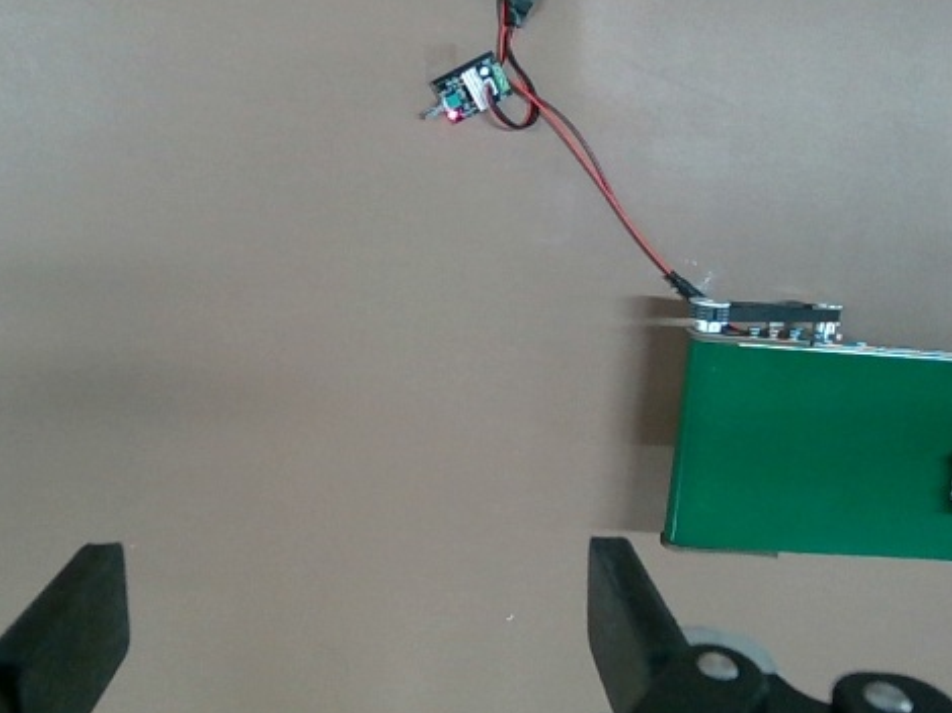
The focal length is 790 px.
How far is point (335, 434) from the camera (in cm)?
60.7
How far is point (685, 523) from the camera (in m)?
0.551
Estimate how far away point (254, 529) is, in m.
0.614
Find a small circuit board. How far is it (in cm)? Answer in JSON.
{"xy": [474, 86], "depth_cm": 56.3}
